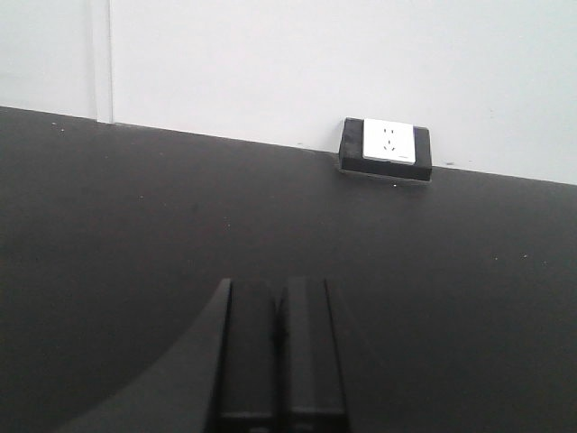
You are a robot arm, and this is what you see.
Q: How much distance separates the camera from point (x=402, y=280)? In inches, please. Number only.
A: 18.2
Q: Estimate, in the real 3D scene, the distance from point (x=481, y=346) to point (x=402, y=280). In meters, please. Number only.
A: 0.100
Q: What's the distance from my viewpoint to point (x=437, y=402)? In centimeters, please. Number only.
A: 32.3
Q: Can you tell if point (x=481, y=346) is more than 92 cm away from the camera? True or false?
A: False
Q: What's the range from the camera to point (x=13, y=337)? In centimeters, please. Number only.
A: 32.7
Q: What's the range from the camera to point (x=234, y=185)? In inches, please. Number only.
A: 25.0
